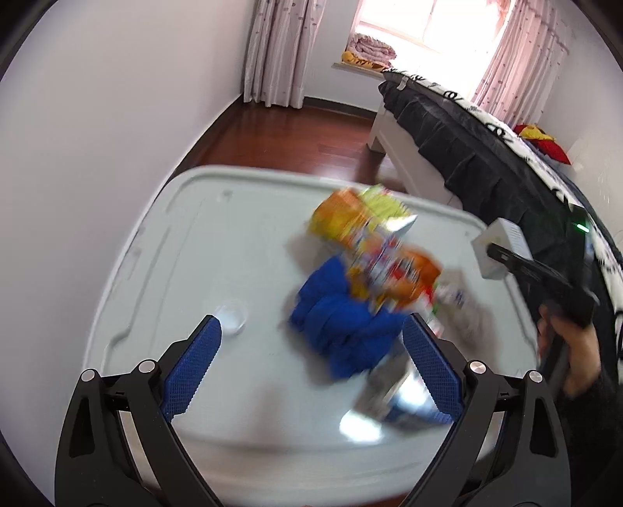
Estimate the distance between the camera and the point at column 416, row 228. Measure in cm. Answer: 38.2 centimetres
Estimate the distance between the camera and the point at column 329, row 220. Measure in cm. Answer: 24.8 centimetres
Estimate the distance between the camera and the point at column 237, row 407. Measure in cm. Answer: 17.3 centimetres
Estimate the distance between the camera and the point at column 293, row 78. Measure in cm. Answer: 144.6 centimetres
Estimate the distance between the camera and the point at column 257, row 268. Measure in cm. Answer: 27.1 centimetres
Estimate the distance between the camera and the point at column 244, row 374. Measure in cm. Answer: 19.4 centimetres
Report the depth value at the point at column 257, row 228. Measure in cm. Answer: 30.9 centimetres
